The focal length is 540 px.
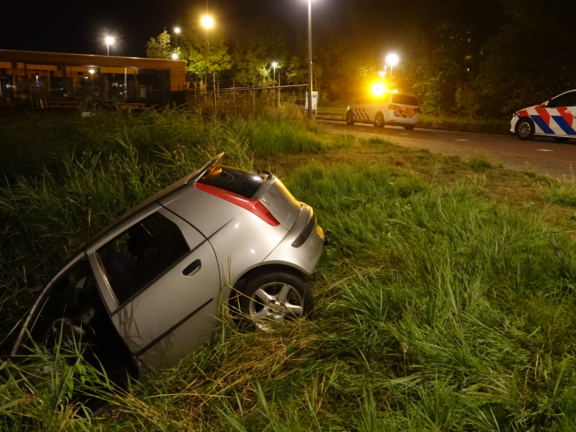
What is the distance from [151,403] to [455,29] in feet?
90.6

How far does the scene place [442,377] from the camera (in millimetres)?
2968

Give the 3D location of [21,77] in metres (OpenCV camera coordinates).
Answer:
(-11.60, -6.04, 23.90)

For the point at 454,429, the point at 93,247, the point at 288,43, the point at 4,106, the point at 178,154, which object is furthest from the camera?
the point at 288,43

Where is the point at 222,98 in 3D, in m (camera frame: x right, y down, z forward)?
(-1.94, -3.49, 16.10)

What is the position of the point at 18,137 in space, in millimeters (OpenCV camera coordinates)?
(-5509, -1606, 11224)

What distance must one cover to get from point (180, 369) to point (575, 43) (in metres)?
21.1

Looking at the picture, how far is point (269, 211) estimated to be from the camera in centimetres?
436

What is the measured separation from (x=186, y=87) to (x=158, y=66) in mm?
2049

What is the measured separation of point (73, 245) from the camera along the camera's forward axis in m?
6.86

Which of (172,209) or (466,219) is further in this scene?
(466,219)

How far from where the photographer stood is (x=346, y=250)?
5.43 m

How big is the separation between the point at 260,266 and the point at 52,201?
4.17 m

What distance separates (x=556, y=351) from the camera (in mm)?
3065

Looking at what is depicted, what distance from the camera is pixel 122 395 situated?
381cm

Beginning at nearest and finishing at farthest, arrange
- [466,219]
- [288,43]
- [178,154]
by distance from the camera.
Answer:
[466,219] → [178,154] → [288,43]

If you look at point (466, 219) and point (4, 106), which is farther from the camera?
point (4, 106)

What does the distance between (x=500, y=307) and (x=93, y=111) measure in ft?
33.2

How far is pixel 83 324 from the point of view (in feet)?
15.0

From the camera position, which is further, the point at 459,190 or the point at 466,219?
the point at 459,190

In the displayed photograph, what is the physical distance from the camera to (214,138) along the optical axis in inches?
362

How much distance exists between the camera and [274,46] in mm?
52281

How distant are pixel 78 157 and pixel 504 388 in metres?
8.36
